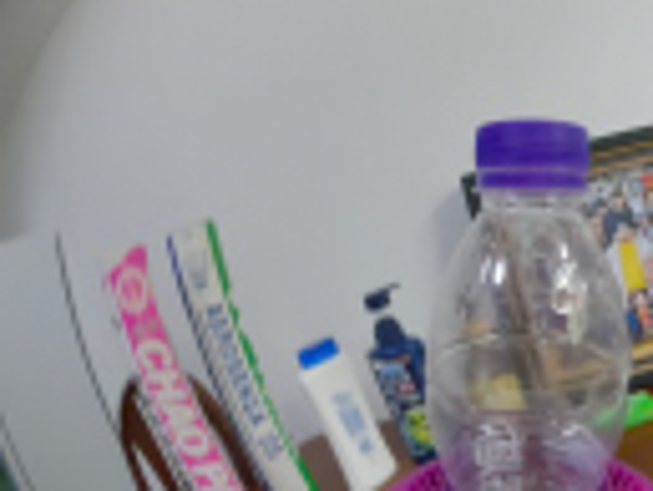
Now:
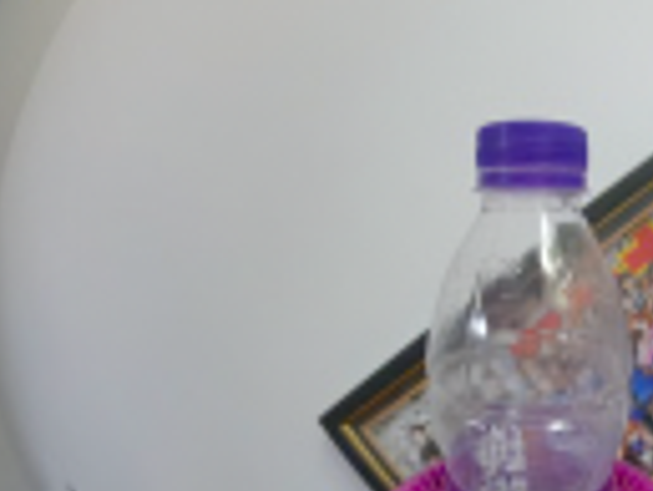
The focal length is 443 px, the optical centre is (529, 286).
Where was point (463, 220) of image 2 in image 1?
[636, 84]
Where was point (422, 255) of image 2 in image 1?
[597, 94]
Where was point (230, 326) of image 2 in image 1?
[393, 84]
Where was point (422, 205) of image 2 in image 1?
[611, 61]
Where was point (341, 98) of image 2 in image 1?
out of view
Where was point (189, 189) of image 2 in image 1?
out of view
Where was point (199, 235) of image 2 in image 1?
[399, 6]
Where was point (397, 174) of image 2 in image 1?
[601, 34]
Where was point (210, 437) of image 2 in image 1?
[303, 179]
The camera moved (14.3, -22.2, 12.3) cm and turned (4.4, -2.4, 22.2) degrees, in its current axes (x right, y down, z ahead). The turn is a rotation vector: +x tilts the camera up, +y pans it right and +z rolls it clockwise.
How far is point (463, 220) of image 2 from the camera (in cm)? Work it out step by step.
Same point in image 1: (636, 84)
Lens distortion: too large to triangulate
Depth by eye ≈ 49.2 cm
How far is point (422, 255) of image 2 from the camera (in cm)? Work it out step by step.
Same point in image 1: (597, 94)
Lens distortion: too large to triangulate
Depth by eye ≈ 49.8 cm
